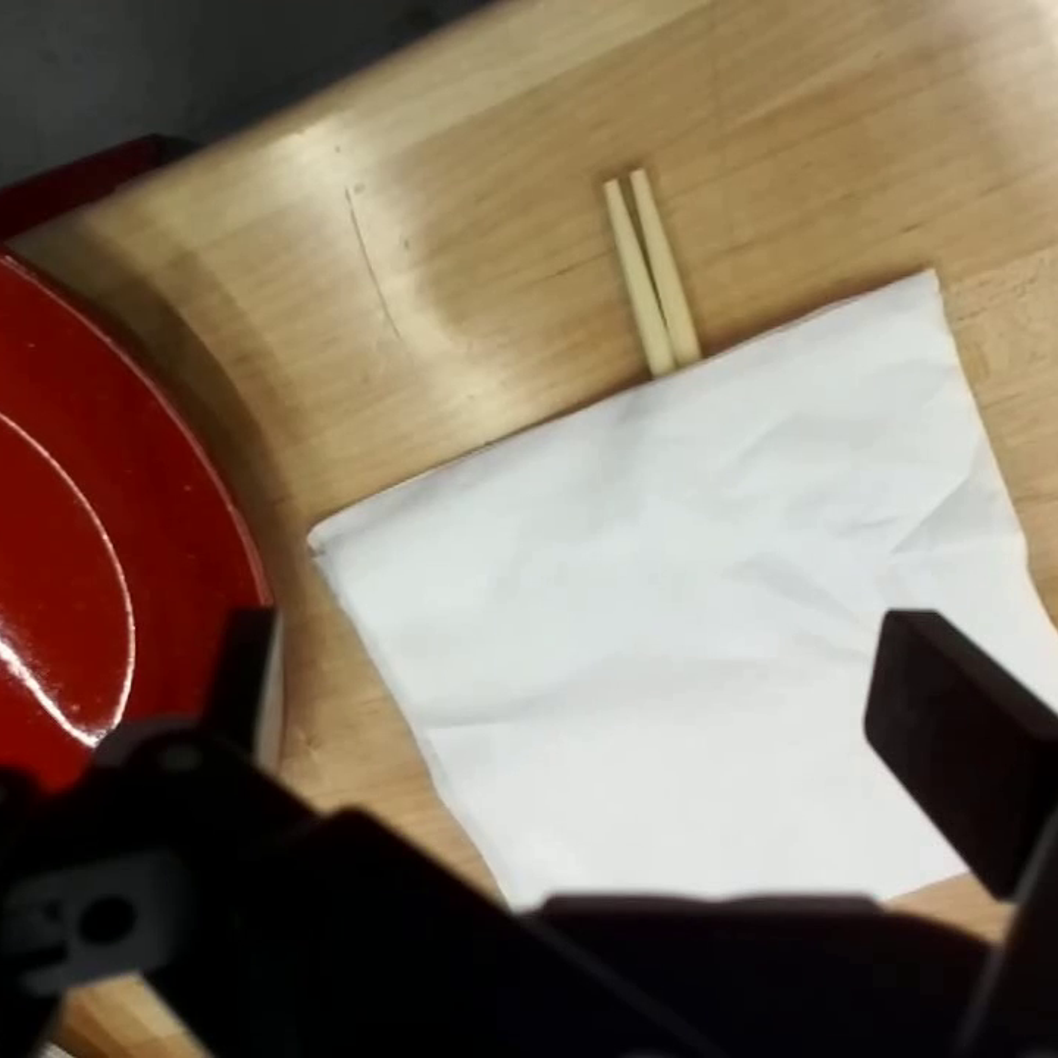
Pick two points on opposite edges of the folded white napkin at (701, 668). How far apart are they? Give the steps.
Actual size ≈ 16.8 cm
Edges: (432, 778), (1023, 538)
Apparent size = √((1023 - 432)² + (778 - 538)²) = 638 px
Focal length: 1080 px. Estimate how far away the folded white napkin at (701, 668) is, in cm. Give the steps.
Distance from the camera = focal length · actual size / apparent size = 1080 · 16.8 / 638 = 28.4 cm
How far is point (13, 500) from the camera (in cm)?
32.1
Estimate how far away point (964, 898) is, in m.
0.304
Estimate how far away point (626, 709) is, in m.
0.300
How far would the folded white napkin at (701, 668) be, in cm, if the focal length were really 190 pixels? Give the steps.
Distance from the camera = focal length · actual size / apparent size = 190 · 16.8 / 638 = 5.0 cm
